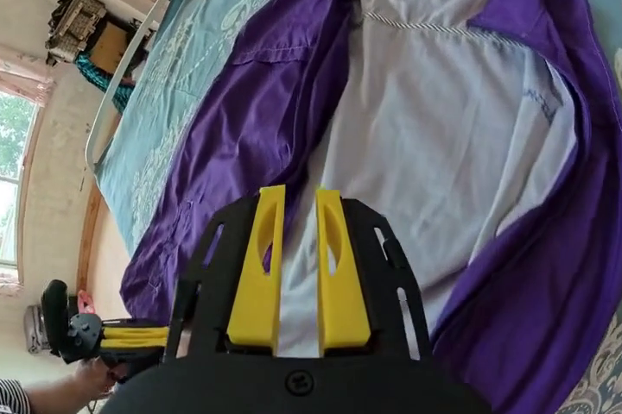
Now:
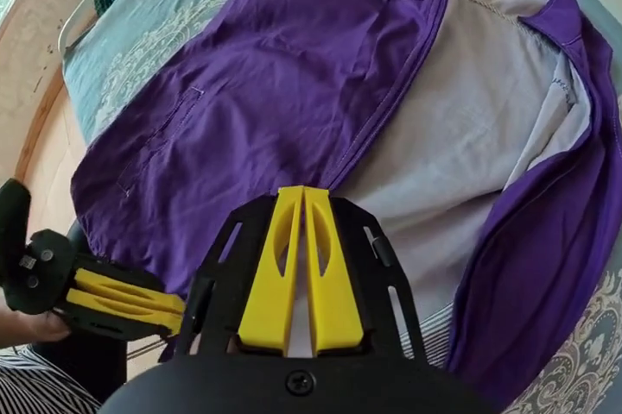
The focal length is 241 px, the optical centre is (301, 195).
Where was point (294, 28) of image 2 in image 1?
[250, 140]
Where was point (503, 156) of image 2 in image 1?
[470, 223]
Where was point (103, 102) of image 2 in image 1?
[134, 218]
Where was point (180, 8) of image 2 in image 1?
[171, 123]
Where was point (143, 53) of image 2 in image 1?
[154, 171]
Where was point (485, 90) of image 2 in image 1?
[438, 147]
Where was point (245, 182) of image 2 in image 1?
hidden
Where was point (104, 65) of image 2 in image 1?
[128, 183]
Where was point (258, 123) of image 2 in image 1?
hidden
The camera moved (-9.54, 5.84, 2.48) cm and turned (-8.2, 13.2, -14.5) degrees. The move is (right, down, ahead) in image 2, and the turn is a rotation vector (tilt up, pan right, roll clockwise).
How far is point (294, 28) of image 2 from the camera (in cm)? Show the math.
Same point in image 1: (250, 140)
Lens distortion: too large to triangulate
Estimated depth ≈ 23.9 cm
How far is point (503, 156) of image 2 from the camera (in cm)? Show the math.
Same point in image 1: (470, 223)
Lens distortion: too large to triangulate
Estimated depth ≈ 17.1 cm
